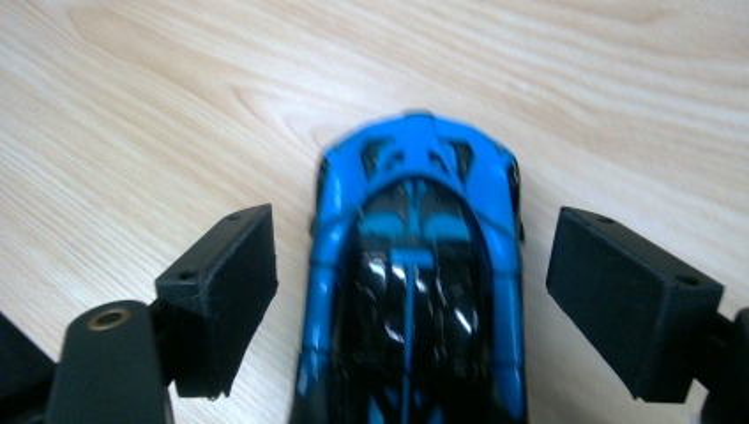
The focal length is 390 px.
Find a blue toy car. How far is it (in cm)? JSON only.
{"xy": [412, 355], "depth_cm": 9.8}
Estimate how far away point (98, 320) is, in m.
0.062
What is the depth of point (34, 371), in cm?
13.5
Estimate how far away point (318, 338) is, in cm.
10.8
